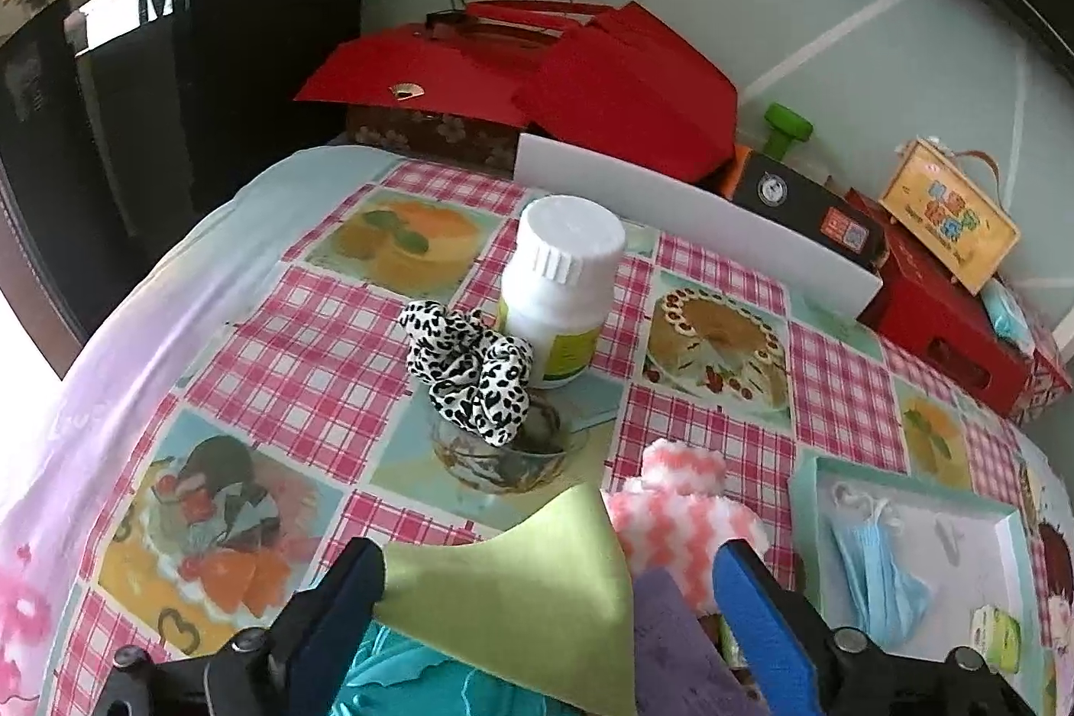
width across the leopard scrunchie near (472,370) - 50 millimeters
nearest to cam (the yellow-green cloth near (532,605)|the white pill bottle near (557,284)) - The yellow-green cloth
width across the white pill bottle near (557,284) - 55 millimeters
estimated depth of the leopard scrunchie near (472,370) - 233 millimeters
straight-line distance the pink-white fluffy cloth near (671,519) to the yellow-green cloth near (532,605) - 86 millimeters
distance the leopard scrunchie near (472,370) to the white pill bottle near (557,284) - 63 millimeters
